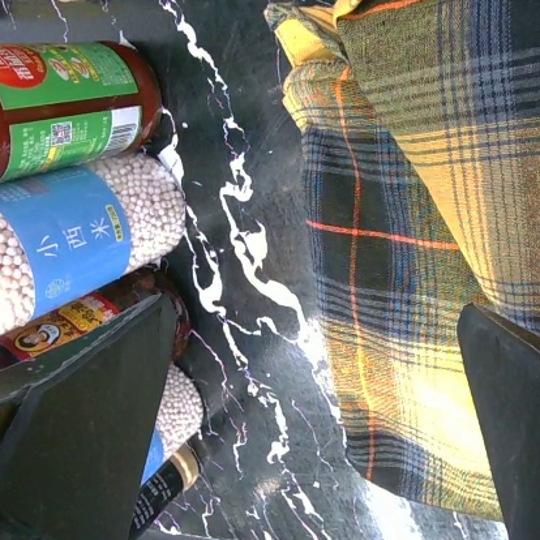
Prompt: Work out how far left or right the shaker near (38, 243) is from the claw. Reply in plain English.
Response: 10.7 centimeters to the left to line up with the shaker near (38, 243).

Prompt: What is the distance between the camera and the shaker near (38, 243)? Reply in plain English.
Response: It's about 19.8 centimeters away.

Prompt: How far am I from the plaid cloth near (521, 125), measured at the fingertips? Reply in plain English.
Response: roughly 7.8 centimeters

Prompt: Is the gap between the fingertips and the sauce bottle near (25, 112) smaller than 20 centimeters? Return a boolean.
Response: true

